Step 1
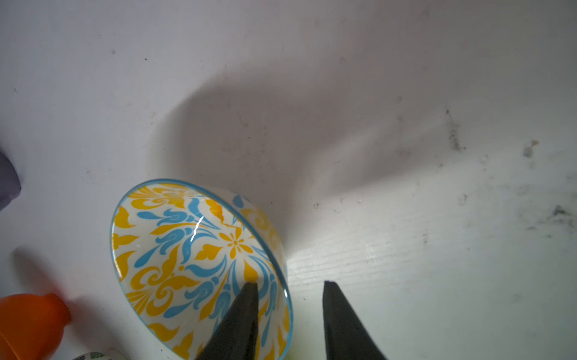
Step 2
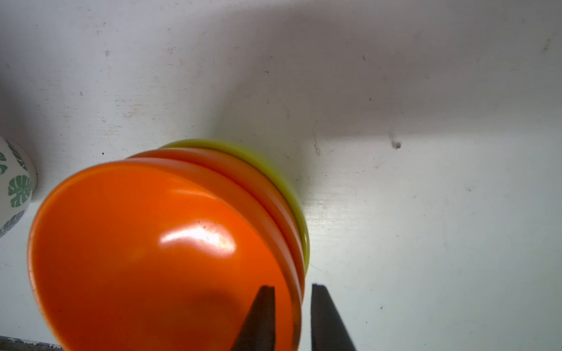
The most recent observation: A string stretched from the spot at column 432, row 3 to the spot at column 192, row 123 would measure 168 millimetres.
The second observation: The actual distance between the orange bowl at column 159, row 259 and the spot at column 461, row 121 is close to 198 millimetres.
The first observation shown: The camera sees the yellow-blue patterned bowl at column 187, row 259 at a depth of 148 millimetres.
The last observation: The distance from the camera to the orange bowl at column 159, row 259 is 138 millimetres.
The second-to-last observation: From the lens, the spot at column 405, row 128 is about 111 millimetres away.
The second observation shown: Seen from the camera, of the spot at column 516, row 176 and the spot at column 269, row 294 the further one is the spot at column 516, row 176.
